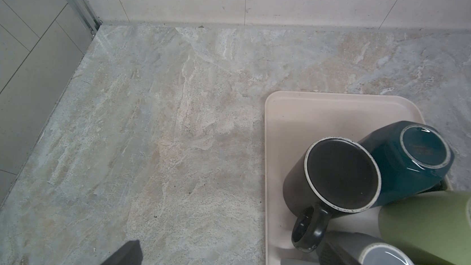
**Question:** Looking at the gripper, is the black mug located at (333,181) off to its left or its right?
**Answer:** Right.

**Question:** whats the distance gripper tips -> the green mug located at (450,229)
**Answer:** About 23 cm.

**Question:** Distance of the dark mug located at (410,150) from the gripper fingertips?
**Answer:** About 21 cm.

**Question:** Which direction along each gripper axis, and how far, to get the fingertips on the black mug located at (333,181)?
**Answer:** 10 cm right, 4 cm down, 9 cm forward.

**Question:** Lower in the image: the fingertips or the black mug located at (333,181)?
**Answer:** The fingertips.

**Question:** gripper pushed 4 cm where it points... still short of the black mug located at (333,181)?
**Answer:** Yep.

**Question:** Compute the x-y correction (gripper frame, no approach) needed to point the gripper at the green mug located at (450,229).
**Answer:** 21 cm right, 7 cm down.

